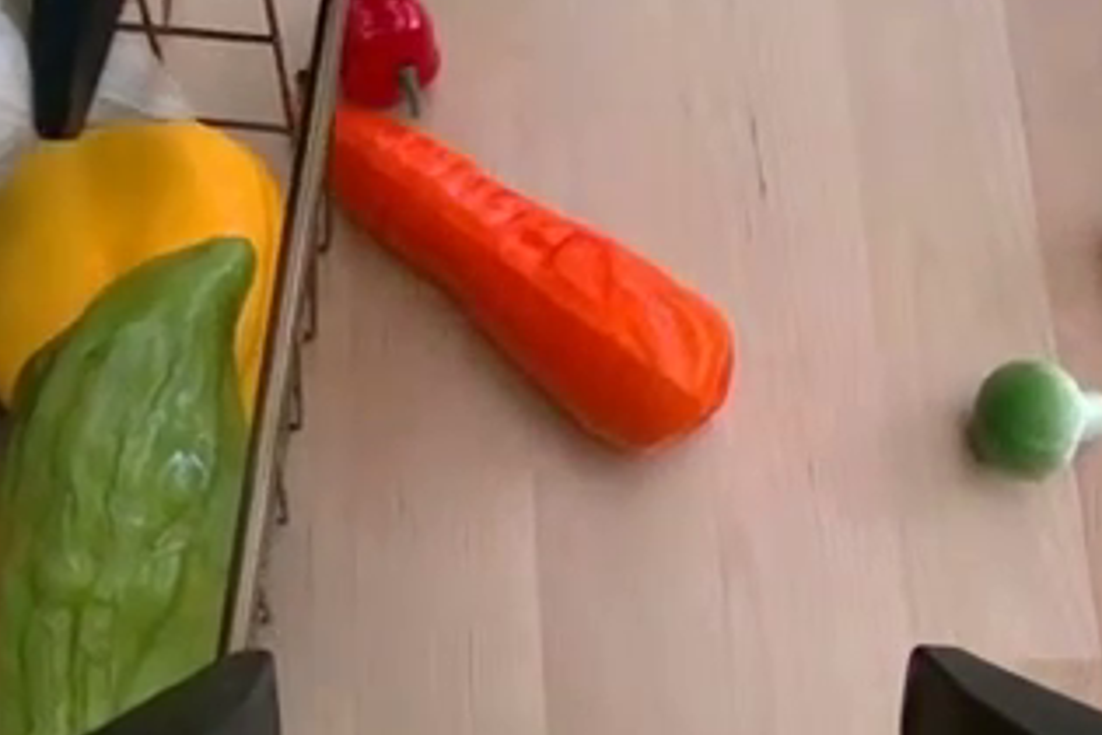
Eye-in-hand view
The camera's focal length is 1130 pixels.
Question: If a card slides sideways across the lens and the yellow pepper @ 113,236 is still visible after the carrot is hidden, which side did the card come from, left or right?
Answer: right

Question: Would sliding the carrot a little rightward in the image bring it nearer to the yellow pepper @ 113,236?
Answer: no

